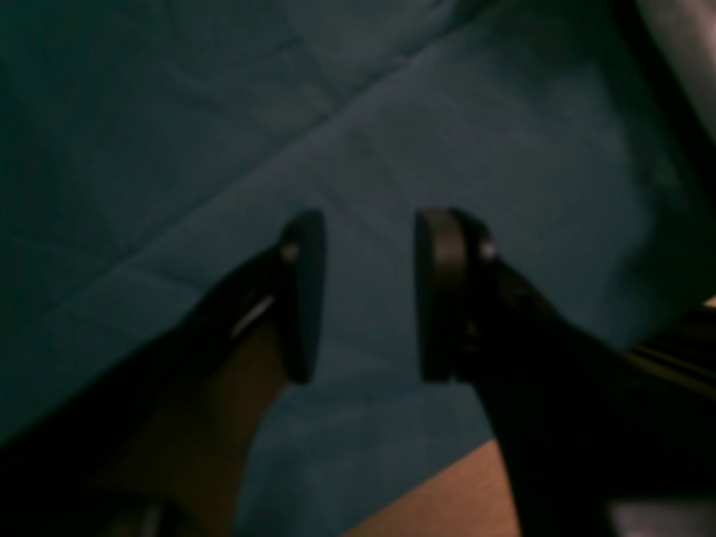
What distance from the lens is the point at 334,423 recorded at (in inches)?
7.80

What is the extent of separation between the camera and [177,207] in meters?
0.204

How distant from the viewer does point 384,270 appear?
0.192 metres

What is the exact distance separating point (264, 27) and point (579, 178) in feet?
0.538

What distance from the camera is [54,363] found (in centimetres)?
21.5

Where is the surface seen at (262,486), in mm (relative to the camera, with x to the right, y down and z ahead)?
(-47, 109, 203)

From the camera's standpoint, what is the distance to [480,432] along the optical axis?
0.622 ft

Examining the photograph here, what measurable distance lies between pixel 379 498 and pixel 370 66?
208 millimetres

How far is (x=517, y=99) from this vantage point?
7.15 inches

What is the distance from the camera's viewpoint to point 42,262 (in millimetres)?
214

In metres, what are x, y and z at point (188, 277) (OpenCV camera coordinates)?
(-0.083, 0.004, 0.205)

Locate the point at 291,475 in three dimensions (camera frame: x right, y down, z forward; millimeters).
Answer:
(-32, 102, 201)

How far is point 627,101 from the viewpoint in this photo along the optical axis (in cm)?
17.5

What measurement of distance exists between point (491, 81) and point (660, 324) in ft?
0.448

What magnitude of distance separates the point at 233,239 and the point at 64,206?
0.089m

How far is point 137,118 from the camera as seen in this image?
206mm

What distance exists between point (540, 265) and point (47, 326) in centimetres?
24.6

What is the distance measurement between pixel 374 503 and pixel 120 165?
20.8 cm
